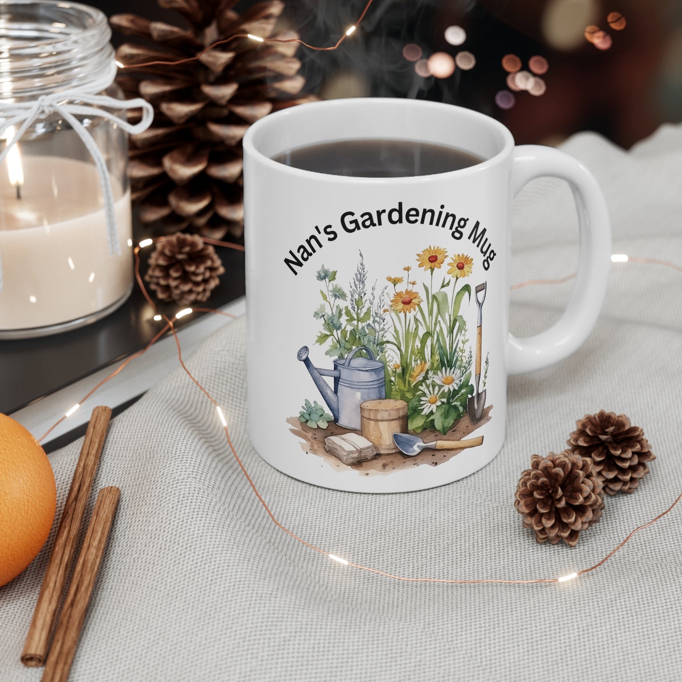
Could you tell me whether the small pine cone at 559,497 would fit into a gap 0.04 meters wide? Yep
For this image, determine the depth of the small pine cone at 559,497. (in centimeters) Approximately 37.8 centimeters.
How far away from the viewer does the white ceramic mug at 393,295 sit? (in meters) Around 0.373 meters.
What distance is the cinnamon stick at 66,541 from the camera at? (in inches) The camera is 14.7 inches from the cinnamon stick at 66,541.
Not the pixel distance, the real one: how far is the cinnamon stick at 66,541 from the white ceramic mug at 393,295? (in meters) Around 0.118 meters.
